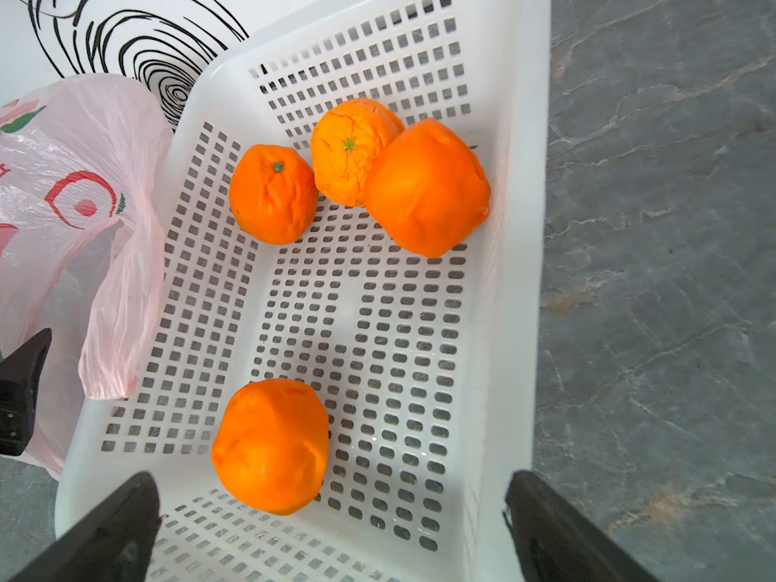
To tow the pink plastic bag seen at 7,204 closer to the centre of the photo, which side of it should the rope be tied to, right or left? right
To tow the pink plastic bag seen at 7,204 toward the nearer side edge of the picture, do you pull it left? yes
